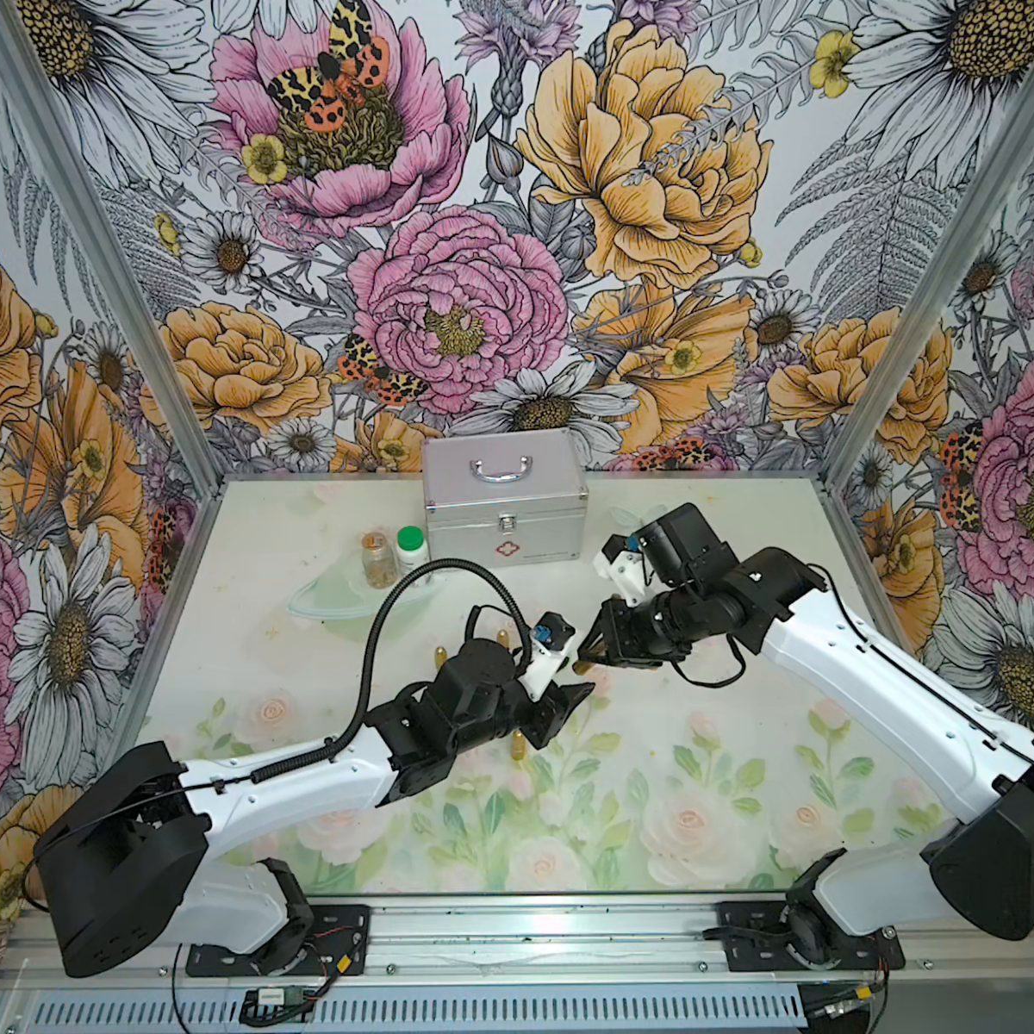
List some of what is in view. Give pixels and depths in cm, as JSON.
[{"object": "clear jar brown contents", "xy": [377, 561], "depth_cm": 103.8}]
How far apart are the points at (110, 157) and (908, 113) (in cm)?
101.5
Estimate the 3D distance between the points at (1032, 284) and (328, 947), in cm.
116.7
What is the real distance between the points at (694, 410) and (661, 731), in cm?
56.9
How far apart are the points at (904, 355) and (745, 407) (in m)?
0.248
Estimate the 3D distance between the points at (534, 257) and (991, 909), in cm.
87.8
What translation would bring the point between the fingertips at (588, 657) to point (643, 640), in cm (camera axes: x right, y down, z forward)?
4.3, -3.5, -9.7
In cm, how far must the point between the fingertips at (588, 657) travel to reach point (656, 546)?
19.8
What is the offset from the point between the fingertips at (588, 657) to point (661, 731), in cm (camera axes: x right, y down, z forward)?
12.4, 13.2, 14.9
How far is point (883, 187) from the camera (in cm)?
88.6
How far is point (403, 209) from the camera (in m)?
0.903
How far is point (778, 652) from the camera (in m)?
0.534
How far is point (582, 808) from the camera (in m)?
0.855
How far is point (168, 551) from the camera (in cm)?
113.3
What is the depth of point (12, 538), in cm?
76.2
